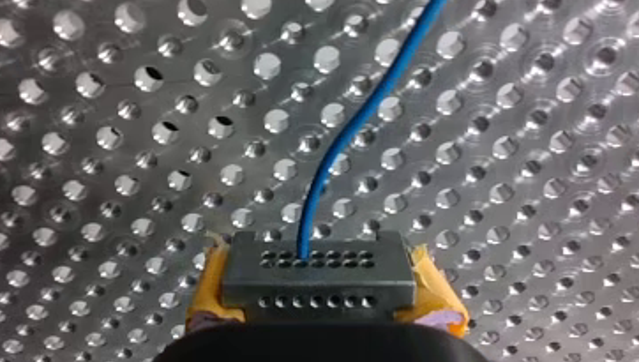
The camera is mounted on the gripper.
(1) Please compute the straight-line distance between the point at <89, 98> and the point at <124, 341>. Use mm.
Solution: distance from the point at <89, 98> to the point at <124, 341> is roughly 121 mm
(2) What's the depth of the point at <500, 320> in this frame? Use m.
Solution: From the lens, the point at <500, 320> is about 0.241 m away.
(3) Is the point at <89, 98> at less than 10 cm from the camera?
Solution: no
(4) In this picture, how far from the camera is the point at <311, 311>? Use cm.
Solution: Looking through the camera, the point at <311, 311> is about 11.8 cm away.
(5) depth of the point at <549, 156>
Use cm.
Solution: The point at <549, 156> has a depth from the camera of 19.7 cm.
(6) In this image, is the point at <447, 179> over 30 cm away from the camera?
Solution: no
